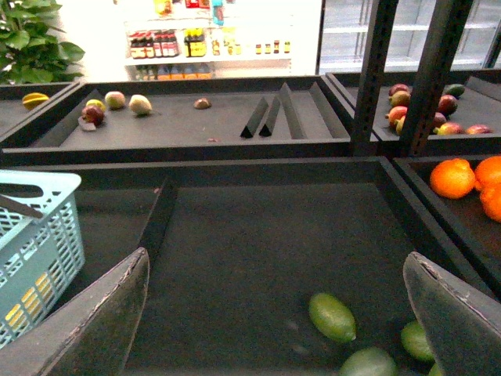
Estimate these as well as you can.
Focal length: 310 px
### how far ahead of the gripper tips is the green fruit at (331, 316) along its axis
242 mm.

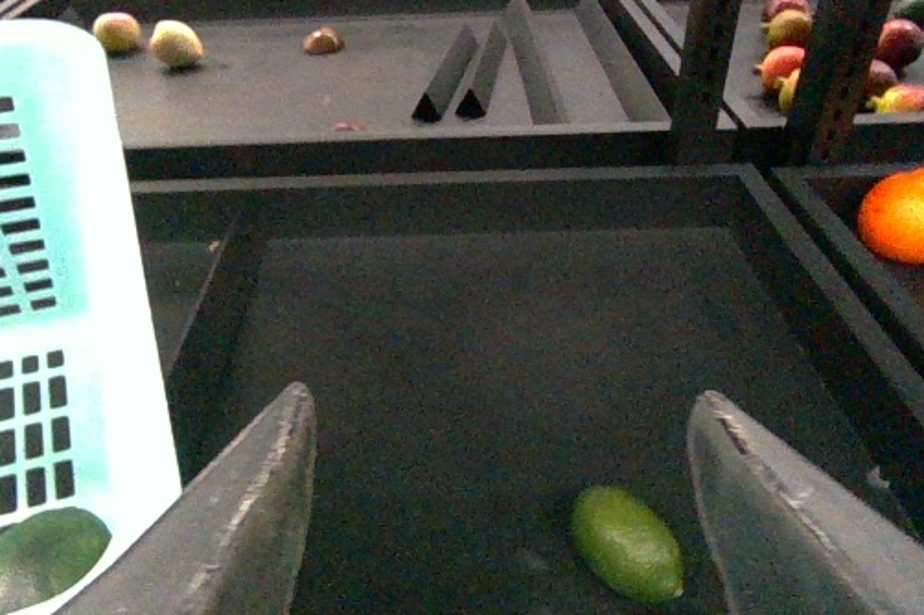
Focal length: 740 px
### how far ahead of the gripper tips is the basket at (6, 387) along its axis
245 mm.

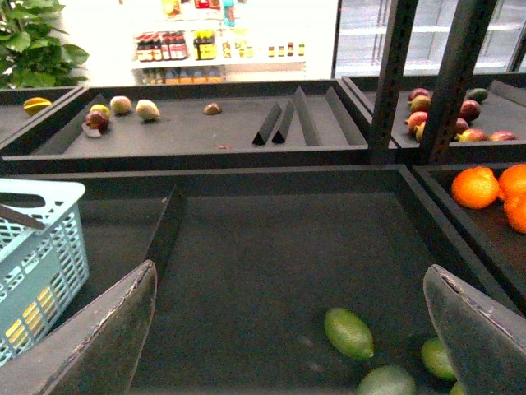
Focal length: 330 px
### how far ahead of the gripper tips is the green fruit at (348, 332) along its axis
242 mm.

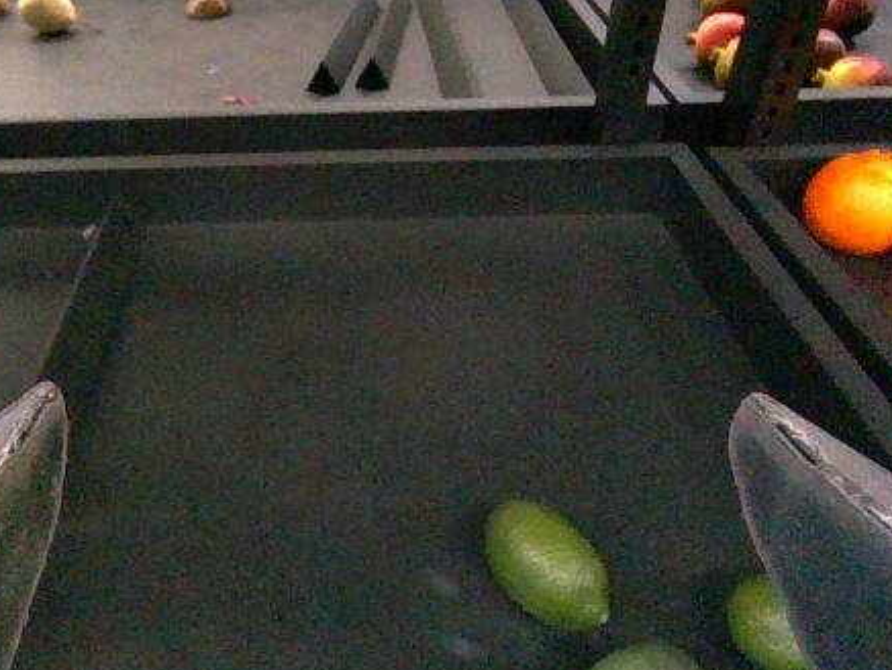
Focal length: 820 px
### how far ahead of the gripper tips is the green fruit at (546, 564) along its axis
240 mm.

